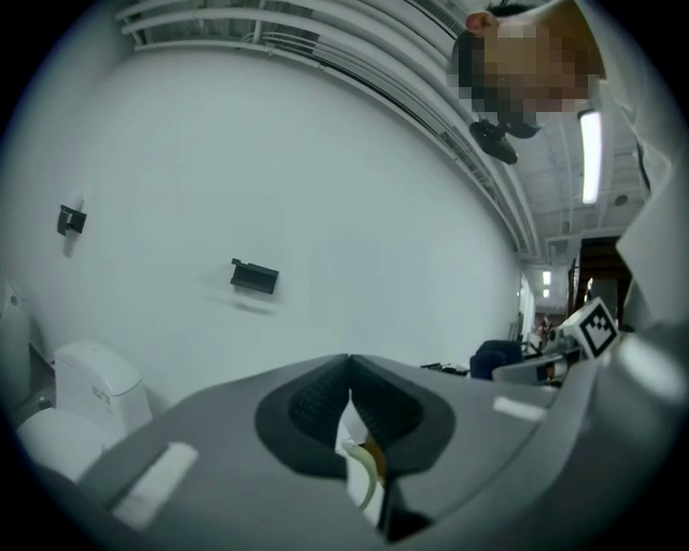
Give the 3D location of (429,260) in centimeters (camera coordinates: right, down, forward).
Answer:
(55.2, -9.9, 103.3)

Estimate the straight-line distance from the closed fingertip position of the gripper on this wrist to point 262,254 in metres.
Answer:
0.654

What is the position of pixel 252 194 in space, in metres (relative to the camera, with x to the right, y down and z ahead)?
(-0.416, -0.356, 0.606)

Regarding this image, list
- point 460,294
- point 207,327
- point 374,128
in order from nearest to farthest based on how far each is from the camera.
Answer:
1. point 207,327
2. point 374,128
3. point 460,294

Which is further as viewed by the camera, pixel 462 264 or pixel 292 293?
pixel 462 264

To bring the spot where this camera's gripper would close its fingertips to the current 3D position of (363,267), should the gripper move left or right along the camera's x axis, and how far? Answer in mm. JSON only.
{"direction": "right", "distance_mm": 72}

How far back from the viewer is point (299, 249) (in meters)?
0.696

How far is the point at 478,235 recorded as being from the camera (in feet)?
4.679

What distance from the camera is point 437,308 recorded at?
107.0 cm

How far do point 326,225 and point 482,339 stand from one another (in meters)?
2.064

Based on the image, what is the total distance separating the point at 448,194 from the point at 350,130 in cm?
96.8

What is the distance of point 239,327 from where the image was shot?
0.587 m

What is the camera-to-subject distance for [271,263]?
2.126 ft

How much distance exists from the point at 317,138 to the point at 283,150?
8.21 inches

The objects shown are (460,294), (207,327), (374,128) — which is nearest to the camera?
(207,327)

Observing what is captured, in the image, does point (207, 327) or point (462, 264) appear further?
point (462, 264)

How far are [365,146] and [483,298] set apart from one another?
6.070 ft

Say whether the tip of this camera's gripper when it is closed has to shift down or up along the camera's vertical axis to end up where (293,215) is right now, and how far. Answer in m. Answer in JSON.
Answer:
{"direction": "up", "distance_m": 0.322}

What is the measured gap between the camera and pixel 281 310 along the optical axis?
66.2 cm

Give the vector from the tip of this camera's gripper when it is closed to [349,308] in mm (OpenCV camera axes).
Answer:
(0, 109, 680)

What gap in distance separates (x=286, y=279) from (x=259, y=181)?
1.518 ft

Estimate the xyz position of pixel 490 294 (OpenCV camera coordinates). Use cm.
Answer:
(170.7, 22.6, 157.0)

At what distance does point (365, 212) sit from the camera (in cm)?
83.4

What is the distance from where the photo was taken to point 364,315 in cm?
82.3

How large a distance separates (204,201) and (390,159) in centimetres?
108.1

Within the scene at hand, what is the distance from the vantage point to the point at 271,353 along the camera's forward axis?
25.05 inches

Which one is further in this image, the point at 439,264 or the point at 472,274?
the point at 472,274
